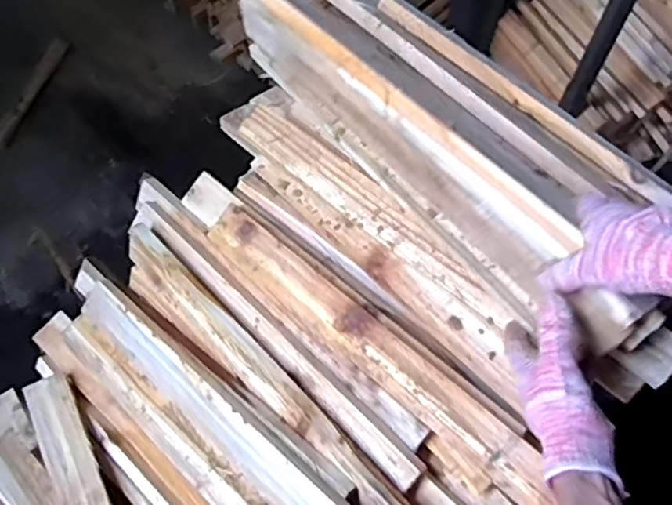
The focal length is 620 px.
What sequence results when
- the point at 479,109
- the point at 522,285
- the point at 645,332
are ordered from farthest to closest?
the point at 479,109
the point at 522,285
the point at 645,332

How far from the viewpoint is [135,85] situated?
2.241m

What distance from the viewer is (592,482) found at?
448 mm

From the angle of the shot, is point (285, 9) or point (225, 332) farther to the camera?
point (225, 332)

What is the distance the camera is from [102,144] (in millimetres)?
2046

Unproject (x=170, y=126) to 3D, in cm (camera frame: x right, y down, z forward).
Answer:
(-56.9, -43.2, 212.4)

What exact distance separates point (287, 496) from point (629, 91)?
1.467 m

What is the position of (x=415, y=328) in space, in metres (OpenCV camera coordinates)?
(0.091, 0.087, 0.708)

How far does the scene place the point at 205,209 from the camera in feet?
2.630

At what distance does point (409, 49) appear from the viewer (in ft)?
2.340

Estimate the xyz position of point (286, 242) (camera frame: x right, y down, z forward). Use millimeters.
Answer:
(-60, -12, 745)

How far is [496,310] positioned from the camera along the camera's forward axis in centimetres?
64.2

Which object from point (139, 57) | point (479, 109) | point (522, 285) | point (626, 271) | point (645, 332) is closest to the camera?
point (626, 271)

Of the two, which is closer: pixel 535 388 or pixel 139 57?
pixel 535 388

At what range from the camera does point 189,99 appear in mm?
2119

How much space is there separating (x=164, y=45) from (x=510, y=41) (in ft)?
4.145

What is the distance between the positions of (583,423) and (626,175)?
325 mm

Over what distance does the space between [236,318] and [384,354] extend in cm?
18.7

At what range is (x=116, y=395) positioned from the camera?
30.02 inches

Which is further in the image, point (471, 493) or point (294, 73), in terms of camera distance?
point (294, 73)

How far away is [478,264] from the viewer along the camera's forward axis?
24.61 inches

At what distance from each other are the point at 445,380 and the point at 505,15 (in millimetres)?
1481

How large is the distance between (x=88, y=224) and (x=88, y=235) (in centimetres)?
3.7
